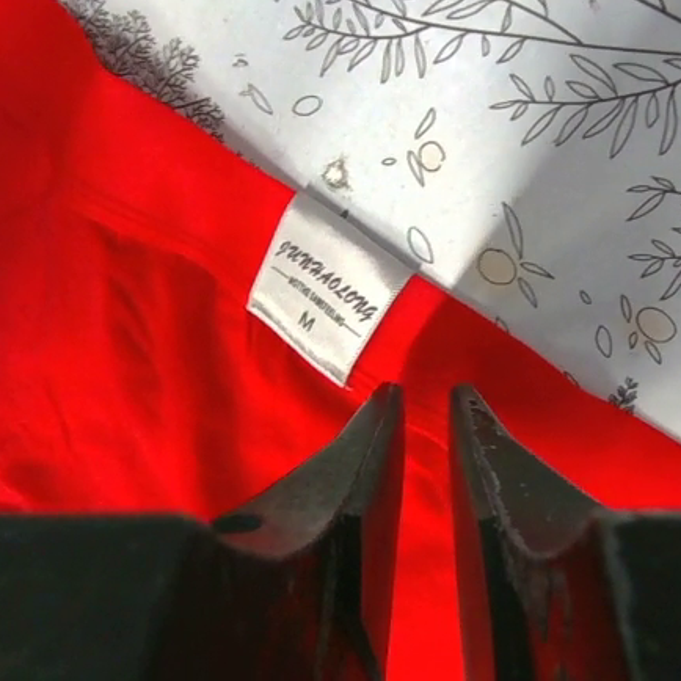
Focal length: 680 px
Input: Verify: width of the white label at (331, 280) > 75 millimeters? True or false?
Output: false
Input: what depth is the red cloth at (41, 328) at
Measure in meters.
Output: In this image, the depth of the red cloth at (41, 328) is roughly 0.207 meters.
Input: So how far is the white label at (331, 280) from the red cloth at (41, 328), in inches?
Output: Straight-line distance, the white label at (331, 280) to the red cloth at (41, 328): 4.3 inches.
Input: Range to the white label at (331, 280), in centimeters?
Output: Measured from the camera, the white label at (331, 280) is 15.5 centimeters away.
